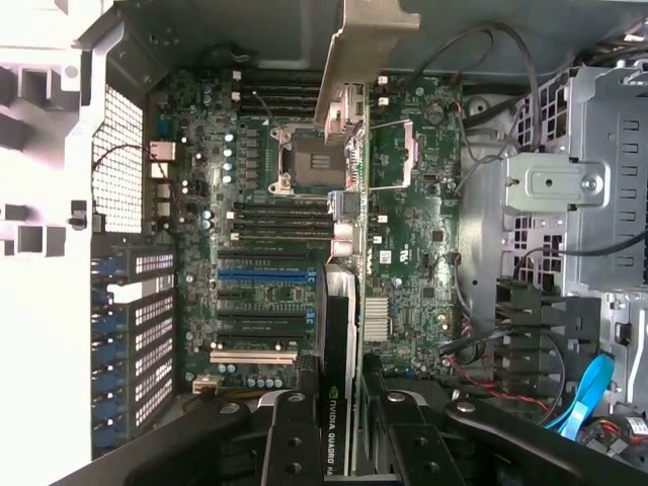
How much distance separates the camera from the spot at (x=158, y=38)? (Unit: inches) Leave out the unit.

12.5

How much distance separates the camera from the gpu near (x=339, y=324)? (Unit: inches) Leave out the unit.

5.3

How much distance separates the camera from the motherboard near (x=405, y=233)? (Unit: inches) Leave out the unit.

16.0

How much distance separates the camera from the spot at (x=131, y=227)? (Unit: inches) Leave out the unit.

13.4

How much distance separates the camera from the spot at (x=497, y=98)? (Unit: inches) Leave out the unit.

16.7

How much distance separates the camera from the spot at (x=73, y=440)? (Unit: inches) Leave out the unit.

10.0

